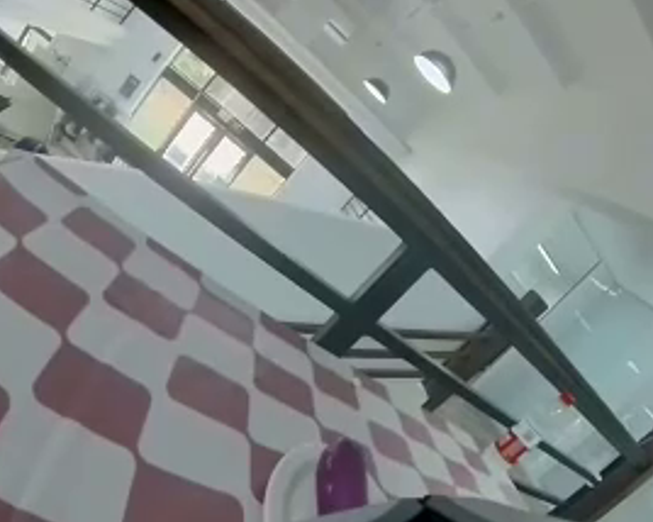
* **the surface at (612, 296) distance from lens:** 3685 mm
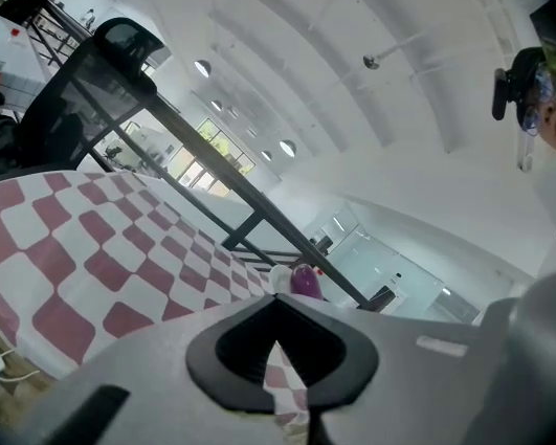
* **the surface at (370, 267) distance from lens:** 3761 mm
